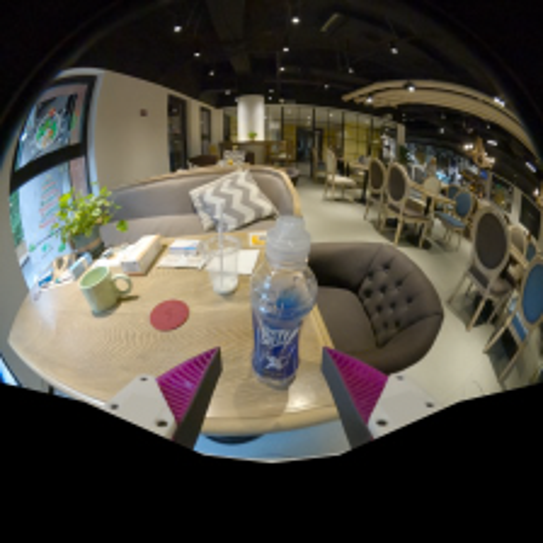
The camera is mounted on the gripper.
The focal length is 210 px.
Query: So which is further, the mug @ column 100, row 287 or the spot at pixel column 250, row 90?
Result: The spot at pixel column 250, row 90
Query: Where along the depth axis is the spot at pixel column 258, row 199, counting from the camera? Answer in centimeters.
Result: 133.6 centimeters
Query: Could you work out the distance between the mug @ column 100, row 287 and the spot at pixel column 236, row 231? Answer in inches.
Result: 38.8 inches
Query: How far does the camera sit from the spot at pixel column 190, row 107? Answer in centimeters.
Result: 344.8 centimeters
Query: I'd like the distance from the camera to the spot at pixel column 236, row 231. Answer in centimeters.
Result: 129.3 centimeters
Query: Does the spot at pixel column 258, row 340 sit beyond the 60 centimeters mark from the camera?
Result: No
